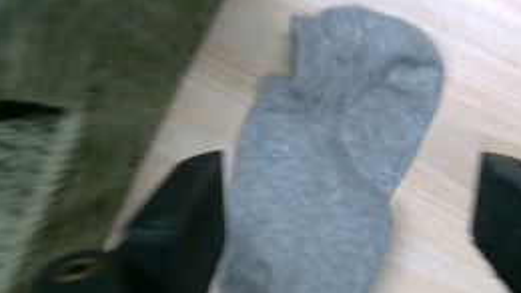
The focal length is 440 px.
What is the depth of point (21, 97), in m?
0.097
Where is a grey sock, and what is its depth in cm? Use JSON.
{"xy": [337, 121], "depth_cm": 19.0}
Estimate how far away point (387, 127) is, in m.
0.190
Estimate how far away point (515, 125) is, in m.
0.191
